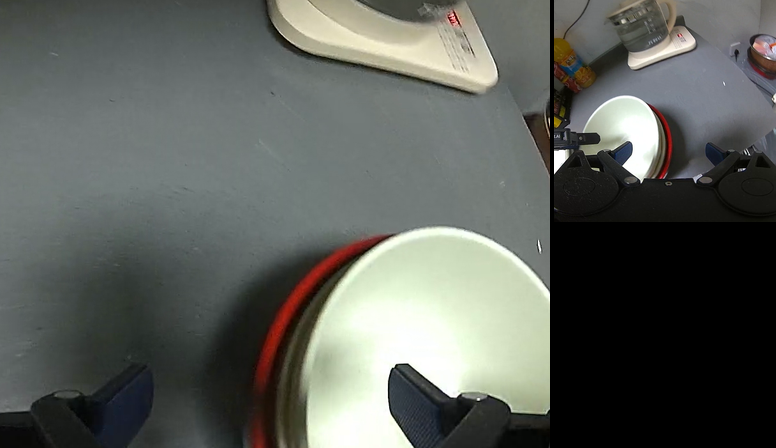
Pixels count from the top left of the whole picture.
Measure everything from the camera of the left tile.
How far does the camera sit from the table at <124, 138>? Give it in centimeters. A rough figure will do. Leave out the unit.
27
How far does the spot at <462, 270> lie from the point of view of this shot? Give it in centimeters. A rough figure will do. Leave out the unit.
20
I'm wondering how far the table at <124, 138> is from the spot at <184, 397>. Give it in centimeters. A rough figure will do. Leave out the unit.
15
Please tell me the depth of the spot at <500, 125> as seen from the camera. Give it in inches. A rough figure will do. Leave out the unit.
16
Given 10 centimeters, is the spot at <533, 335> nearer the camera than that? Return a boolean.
False
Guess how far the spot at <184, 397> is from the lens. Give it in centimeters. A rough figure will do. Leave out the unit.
23
